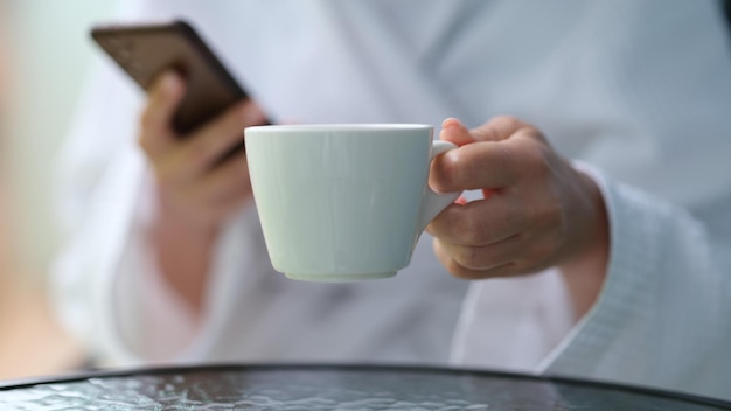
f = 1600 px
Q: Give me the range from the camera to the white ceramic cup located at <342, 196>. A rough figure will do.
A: Its depth is about 654 millimeters.
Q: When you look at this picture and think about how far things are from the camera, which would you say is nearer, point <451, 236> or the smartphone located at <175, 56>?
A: I'd say point <451, 236>.
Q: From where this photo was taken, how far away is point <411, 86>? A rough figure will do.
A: 1064 millimeters from the camera.
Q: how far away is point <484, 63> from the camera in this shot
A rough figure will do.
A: 1057 millimeters.
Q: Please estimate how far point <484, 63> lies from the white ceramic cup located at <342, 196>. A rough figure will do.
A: ~422 millimeters
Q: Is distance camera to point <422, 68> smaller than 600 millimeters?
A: no
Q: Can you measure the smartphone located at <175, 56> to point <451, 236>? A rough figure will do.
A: Just about 327 millimeters.
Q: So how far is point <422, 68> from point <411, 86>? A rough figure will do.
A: Approximately 15 millimeters.
